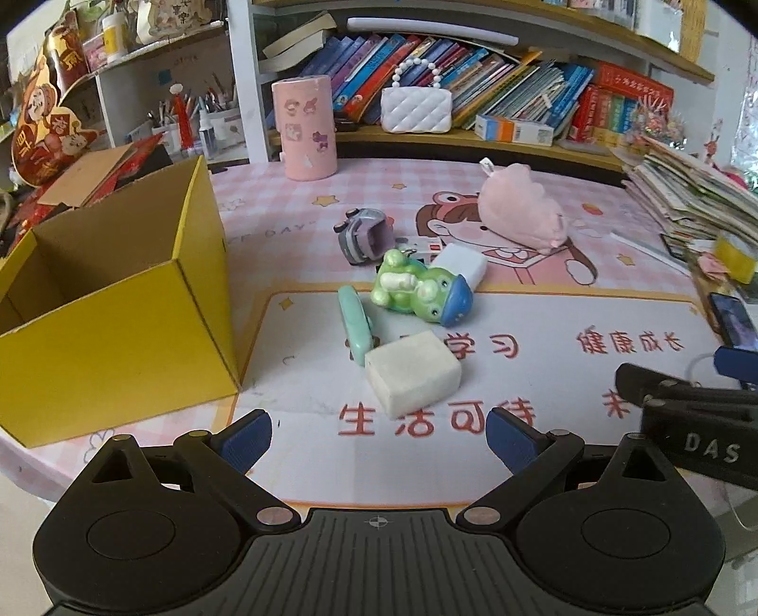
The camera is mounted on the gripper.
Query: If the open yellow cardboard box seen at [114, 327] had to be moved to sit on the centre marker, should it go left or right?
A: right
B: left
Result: A
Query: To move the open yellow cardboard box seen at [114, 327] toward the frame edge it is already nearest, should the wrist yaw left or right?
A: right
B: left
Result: A
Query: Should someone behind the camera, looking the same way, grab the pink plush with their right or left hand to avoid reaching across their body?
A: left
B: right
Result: B
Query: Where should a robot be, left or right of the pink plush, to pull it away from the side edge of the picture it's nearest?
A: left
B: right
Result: A
